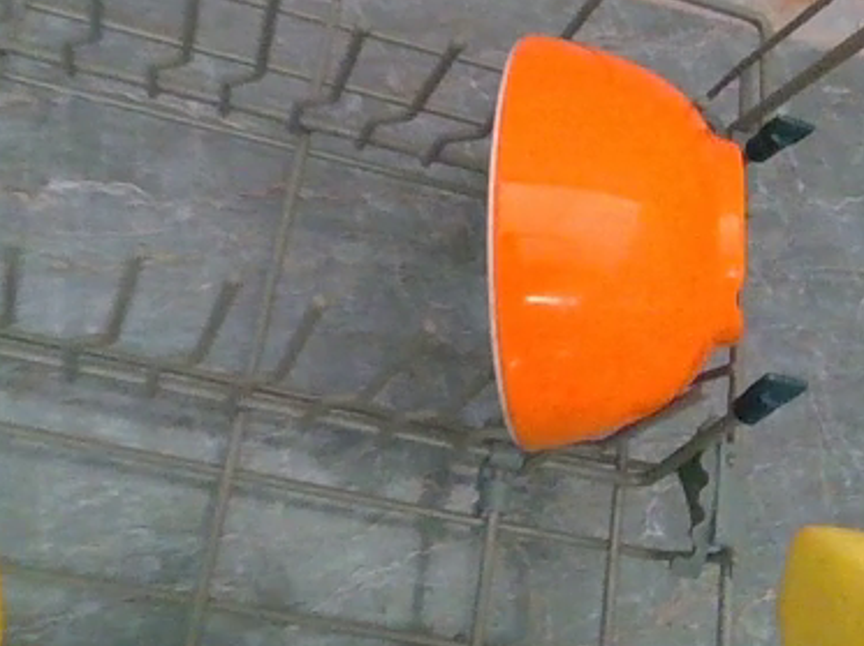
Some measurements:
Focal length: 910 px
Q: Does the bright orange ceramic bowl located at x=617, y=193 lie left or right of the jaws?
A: Right for the bright orange ceramic bowl located at x=617, y=193.
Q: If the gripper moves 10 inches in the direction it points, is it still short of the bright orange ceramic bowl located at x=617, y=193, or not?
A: no
